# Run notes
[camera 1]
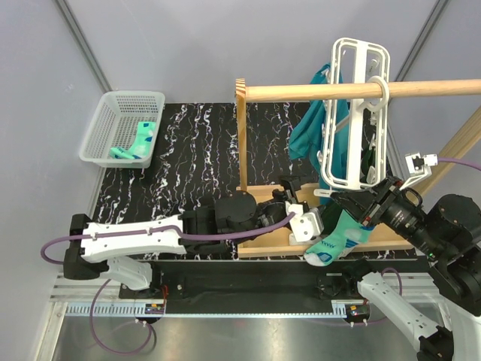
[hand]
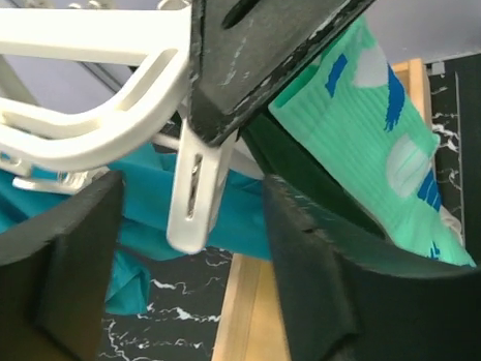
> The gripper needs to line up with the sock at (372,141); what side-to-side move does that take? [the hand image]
Right by 11.9 cm.
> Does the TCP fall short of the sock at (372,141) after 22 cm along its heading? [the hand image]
No.
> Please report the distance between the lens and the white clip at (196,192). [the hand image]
13.8 cm.
